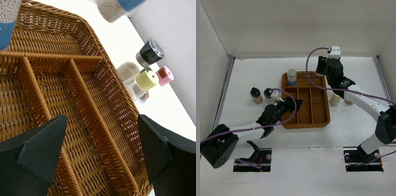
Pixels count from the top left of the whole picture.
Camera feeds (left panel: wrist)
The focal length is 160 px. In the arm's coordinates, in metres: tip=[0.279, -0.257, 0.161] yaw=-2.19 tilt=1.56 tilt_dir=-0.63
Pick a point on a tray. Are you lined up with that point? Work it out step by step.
Tray: at (96, 118)
Going straight down, the gripper lands at: (47, 157)
Offset right in the image ≈ 0.053 m
Offset up in the image ≈ 0.066 m
Image right, in the arm's axes = (cos(yaw), sin(yaw)) = (cos(-2.19), sin(-2.19)) = (-0.580, -0.814)
Image up, in the arm's axes = (-sin(yaw), cos(yaw)) = (0.814, -0.580)
Move = offset right · image right + offset up · image up = 0.053 · (-0.580, -0.814) + 0.066 · (0.814, -0.580) = (0.023, -0.081) m
Goal = tip + move = (0.279, -0.257) + (0.023, -0.081) = (0.302, -0.338) m
Distance to move = √(0.023² + (-0.081)²) = 0.084 m
Lined up (within 0.02 m)? 0.084 ≥ 0.02, so no
